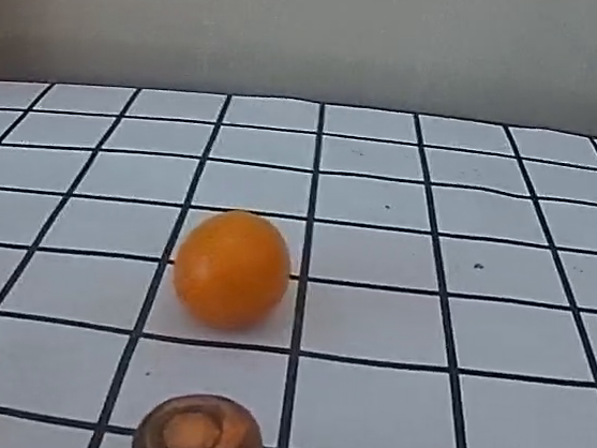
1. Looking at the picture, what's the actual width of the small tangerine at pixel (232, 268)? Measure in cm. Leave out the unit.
3
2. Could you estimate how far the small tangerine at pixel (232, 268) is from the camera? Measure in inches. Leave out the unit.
9
